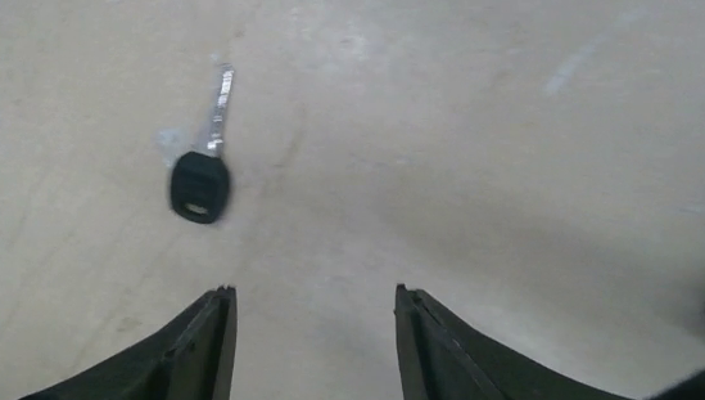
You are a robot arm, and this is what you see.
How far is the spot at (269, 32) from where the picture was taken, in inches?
8.2 inches
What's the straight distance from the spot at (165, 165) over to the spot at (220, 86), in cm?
4.2 centimeters
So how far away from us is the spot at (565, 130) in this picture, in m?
0.185 meters
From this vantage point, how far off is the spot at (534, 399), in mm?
73 millimeters
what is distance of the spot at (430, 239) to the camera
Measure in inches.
8.0 inches
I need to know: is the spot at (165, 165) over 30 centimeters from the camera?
No
